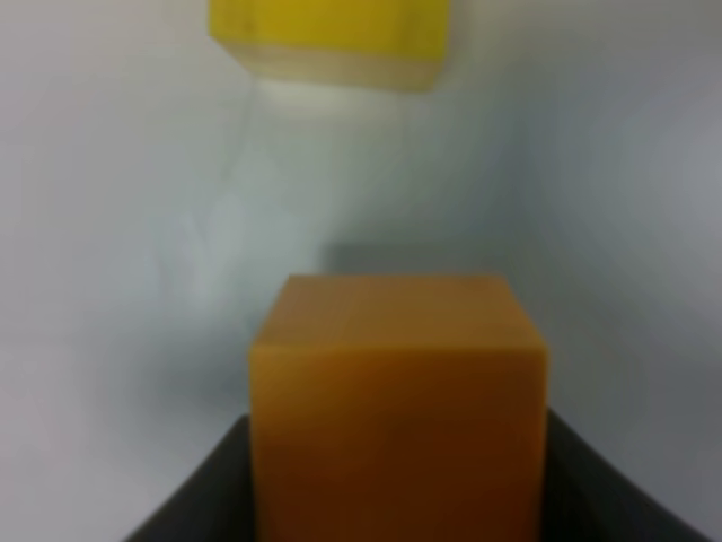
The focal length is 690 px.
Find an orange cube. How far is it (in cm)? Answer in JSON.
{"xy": [397, 408], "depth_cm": 10.0}
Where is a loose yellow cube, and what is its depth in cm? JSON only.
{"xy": [329, 38], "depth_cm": 11.8}
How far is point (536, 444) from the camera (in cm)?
10.2
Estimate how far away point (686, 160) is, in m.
0.16
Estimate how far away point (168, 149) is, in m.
0.16
